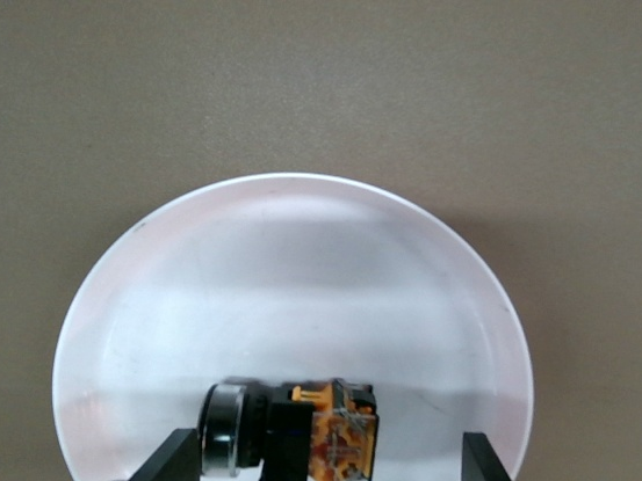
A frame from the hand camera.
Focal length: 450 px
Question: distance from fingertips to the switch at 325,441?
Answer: 0.4 cm.

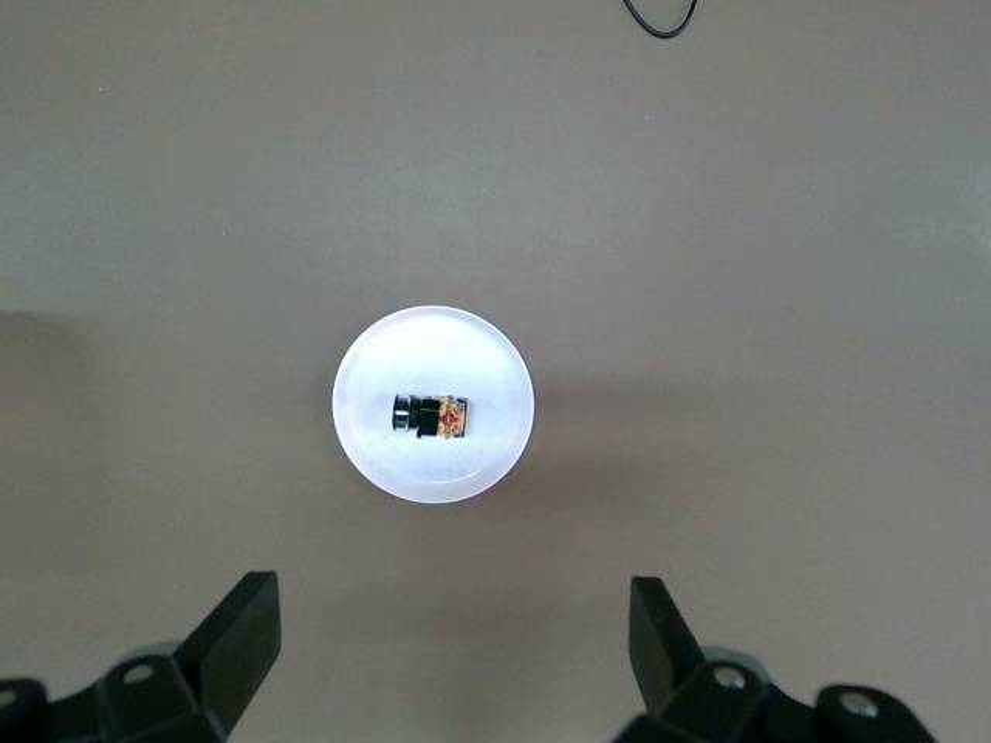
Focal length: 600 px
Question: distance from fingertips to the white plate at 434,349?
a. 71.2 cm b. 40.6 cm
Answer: b

